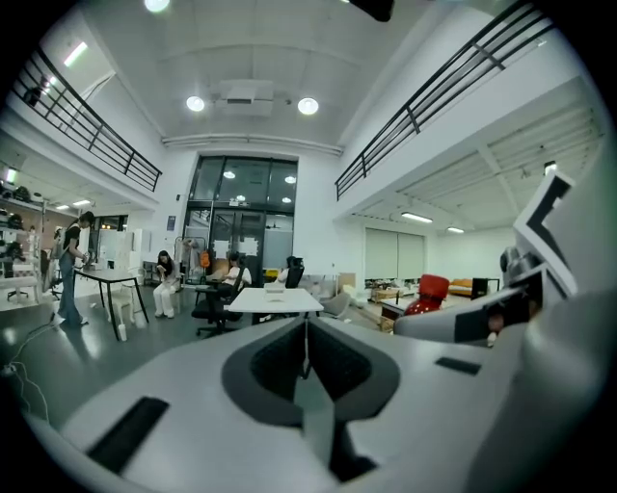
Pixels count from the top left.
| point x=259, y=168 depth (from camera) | 443 cm |
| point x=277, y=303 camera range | 110 cm |
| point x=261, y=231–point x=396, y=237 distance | 494 cm |
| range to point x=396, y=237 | 517 cm |
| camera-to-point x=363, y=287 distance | 457 cm |
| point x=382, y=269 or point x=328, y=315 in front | Point x=328, y=315 |
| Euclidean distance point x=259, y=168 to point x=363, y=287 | 532 cm |
